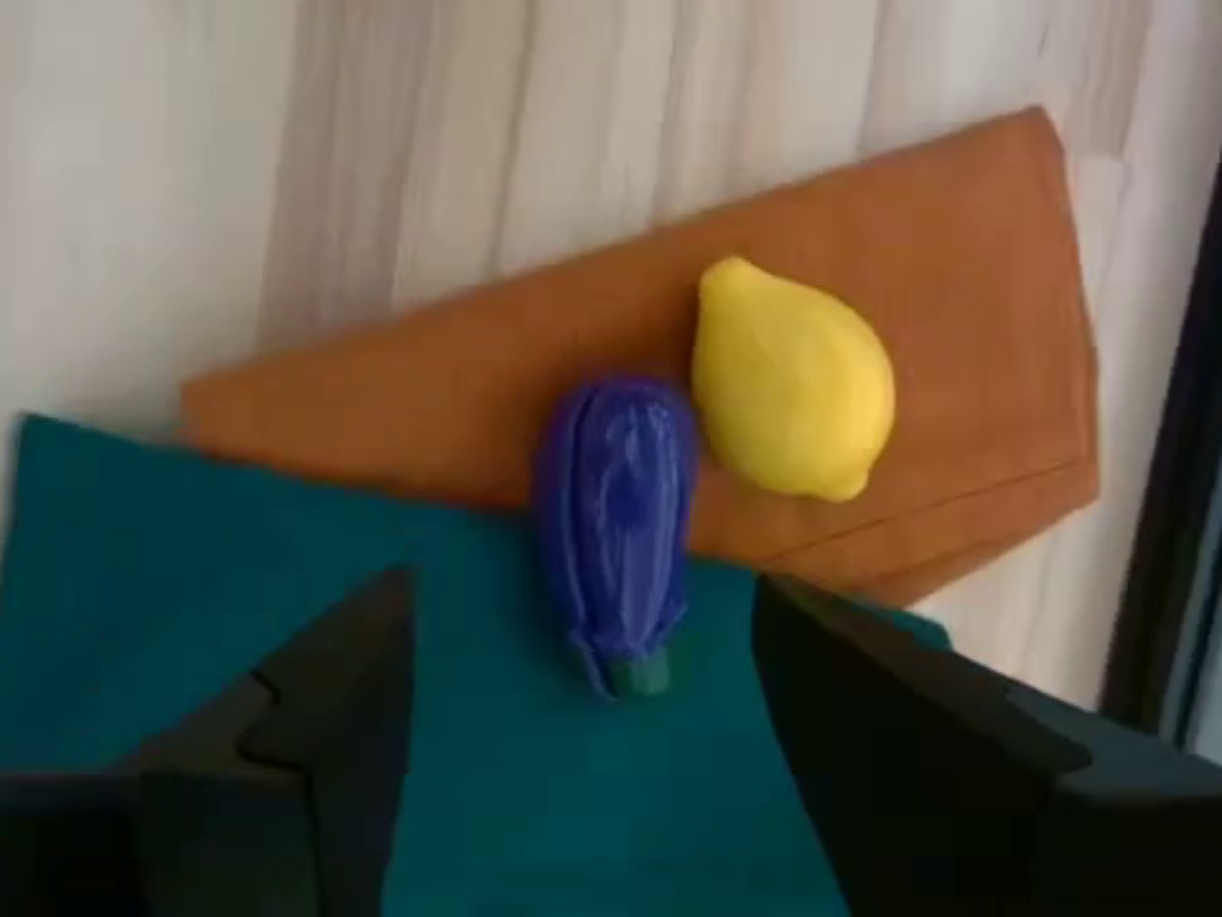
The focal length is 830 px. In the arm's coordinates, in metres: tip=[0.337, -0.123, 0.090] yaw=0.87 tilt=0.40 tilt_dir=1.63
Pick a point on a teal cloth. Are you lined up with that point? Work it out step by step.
Teal cloth: pixel (594, 806)
Where the gripper would land: (448, 524)
Error right in the image ≈ 0.038 m
Error up in the image ≈ -0.073 m
Image right, in the arm's axes = (cos(yaw), sin(yaw)) = (cos(0.87), sin(0.87)) = (0.645, 0.764)
Image up, in the arm's axes = (-sin(yaw), cos(yaw)) = (-0.764, 0.645)
Move = error right × image right + error up × image up = 0.038 × (0.645, 0.764) + (-0.073) × (-0.764, 0.645) = (0.080, -0.018) m
Target = tip + move = (0.337, -0.123) + (0.080, -0.018) = (0.417, -0.141) m
Length of the move = √(0.080² + (-0.018)²) = 0.082 m
Lined up (within 0.02 m)? 0.082 ≥ 0.02, so no
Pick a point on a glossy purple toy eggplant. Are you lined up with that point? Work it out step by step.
Glossy purple toy eggplant: pixel (617, 459)
Where the gripper would land: (448, 524)
Error right in the image ≈ 0.034 m
Error up in the image ≈ 0.014 m
Image right, in the arm's axes = (cos(yaw), sin(yaw)) = (cos(0.87), sin(0.87)) = (0.645, 0.764)
Image up, in the arm's axes = (-sin(yaw), cos(yaw)) = (-0.764, 0.645)
Move = error right × image right + error up × image up = 0.034 × (0.645, 0.764) + 0.014 × (-0.764, 0.645) = (0.011, 0.035) m
Target = tip + move = (0.337, -0.123) + (0.011, 0.035) = (0.348, -0.088) m
Length of the move = √(0.011² + 0.035²) = 0.037 m
Lined up (within 0.02 m)? 0.037 ≥ 0.02, so no
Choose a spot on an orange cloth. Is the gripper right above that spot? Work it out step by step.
Orange cloth: pixel (400, 408)
Where the gripper would land: (448, 524)
Error right in the image ≈ -0.009 m
Error up in the image ≈ 0.025 m
Image right, in the arm's axes = (cos(yaw), sin(yaw)) = (cos(0.87), sin(0.87)) = (0.645, 0.764)
Image up, in the arm's axes = (-sin(yaw), cos(yaw)) = (-0.764, 0.645)
Move = error right × image right + error up × image up = -0.009 × (0.645, 0.764) + 0.025 × (-0.764, 0.645) = (-0.025, 0.009) m
Target = tip + move = (0.337, -0.123) + (-0.025, 0.009) = (0.312, -0.114) m
Length of the move = √((-0.025)² + 0.009²) = 0.027 m
Lined up (within 0.02 m)? 0.027 ≥ 0.02, so no
